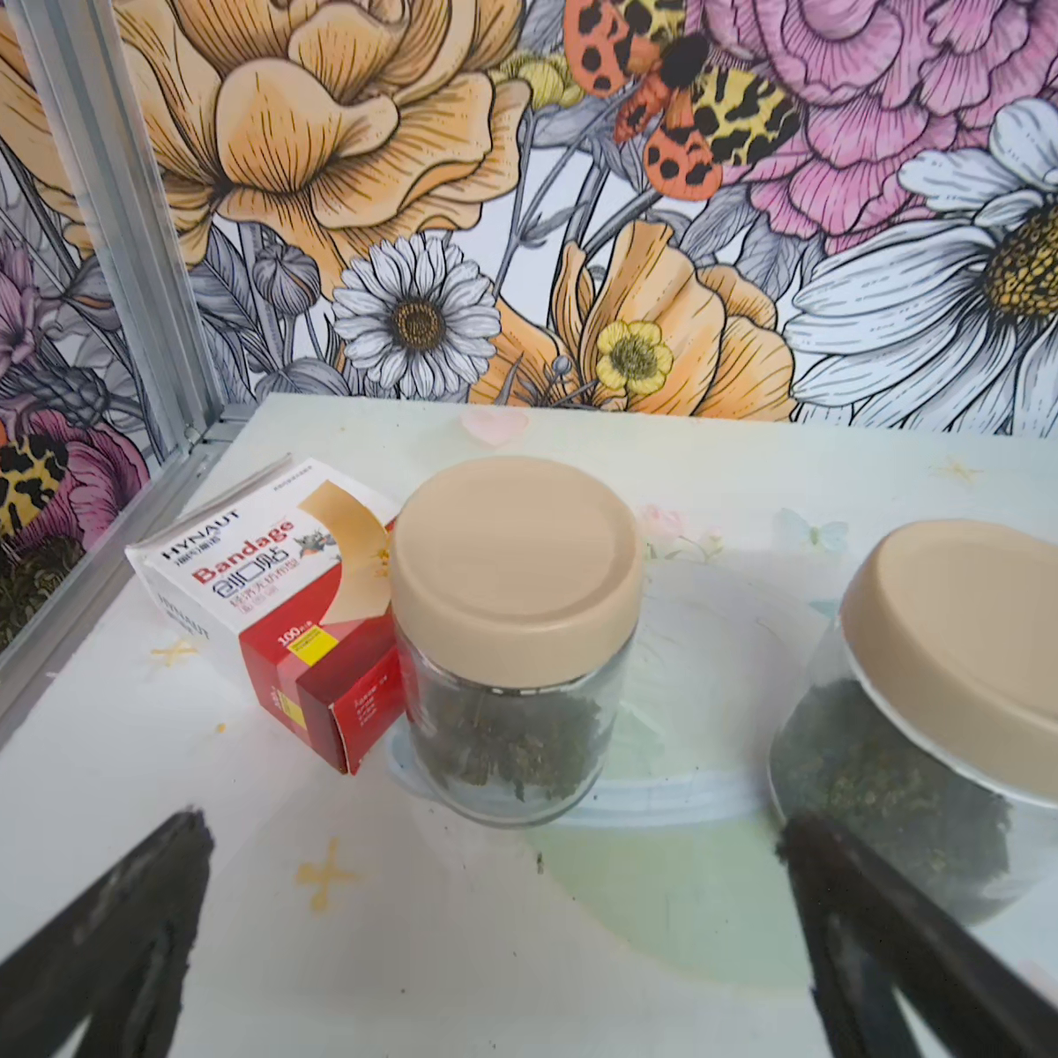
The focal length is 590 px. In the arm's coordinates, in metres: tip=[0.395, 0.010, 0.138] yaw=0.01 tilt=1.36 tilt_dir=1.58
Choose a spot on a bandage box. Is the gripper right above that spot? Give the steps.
Bandage box: pixel (262, 594)
Where the gripper would land: (496, 1052)
Gap right in the image ≈ -0.103 m
Gap up in the image ≈ 0.135 m
Image right, in the arm's axes = (cos(yaw), sin(yaw)) = (cos(0.01), sin(0.01)) = (1.000, 0.010)
Image up, in the arm's axes = (-sin(yaw), cos(yaw)) = (-0.010, 1.000)
Move = gap right · image right + gap up · image up = -0.103 · (1.000, 0.010) + 0.135 · (-0.010, 1.000) = (-0.104, 0.134) m
New position = tip + move = (0.395, 0.010) + (-0.104, 0.134) = (0.291, 0.144) m
Length of the move = √((-0.104)² + 0.134²) = 0.170 m
Lined up (within 0.02 m)? 0.170 ≥ 0.02, so no
